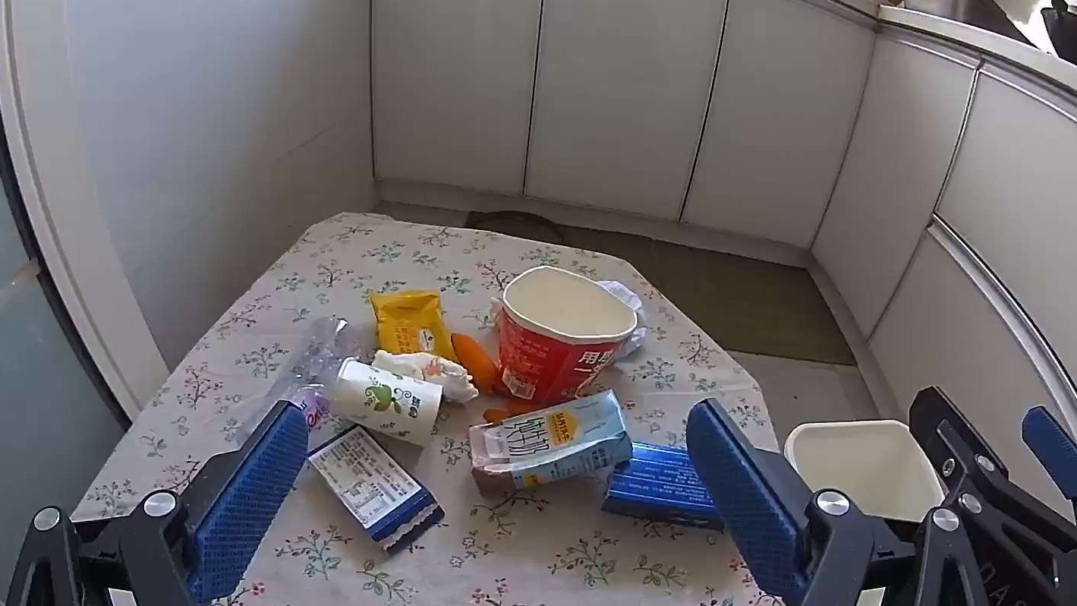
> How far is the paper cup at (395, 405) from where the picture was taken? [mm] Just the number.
344
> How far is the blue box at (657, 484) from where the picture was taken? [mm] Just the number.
314
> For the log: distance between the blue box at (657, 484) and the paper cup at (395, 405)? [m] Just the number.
0.208
